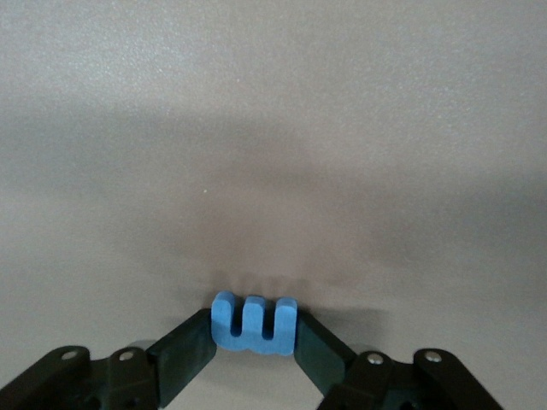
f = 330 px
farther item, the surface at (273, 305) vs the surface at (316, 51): the surface at (273, 305)
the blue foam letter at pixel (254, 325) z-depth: 13.6 centimetres
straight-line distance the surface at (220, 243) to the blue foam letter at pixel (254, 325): 3.6 centimetres
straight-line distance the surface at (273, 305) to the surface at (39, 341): 11.3 centimetres
